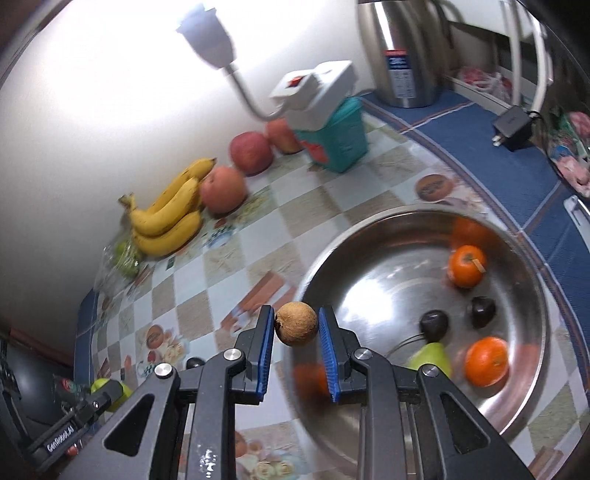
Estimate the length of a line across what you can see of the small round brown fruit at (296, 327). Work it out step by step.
True span ≈ 2.4 cm
Edges: (296, 301), (296, 345)
Apparent span = 345 - 301 = 44 px
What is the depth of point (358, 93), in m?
0.382
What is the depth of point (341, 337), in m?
0.092
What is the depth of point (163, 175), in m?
0.390
